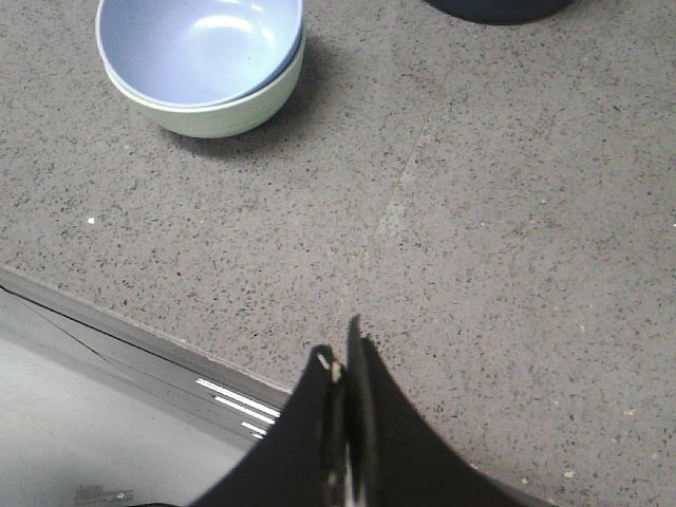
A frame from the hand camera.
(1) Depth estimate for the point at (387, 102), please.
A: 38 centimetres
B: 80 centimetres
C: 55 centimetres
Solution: A: 38 centimetres
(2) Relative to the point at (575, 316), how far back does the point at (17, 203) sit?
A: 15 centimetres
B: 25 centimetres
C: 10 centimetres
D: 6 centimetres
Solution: D: 6 centimetres
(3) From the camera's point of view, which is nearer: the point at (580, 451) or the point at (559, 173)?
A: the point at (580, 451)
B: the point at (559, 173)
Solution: A: the point at (580, 451)
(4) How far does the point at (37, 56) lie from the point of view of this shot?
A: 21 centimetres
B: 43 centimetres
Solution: B: 43 centimetres
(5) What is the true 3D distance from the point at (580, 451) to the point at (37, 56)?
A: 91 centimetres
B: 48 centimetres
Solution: B: 48 centimetres
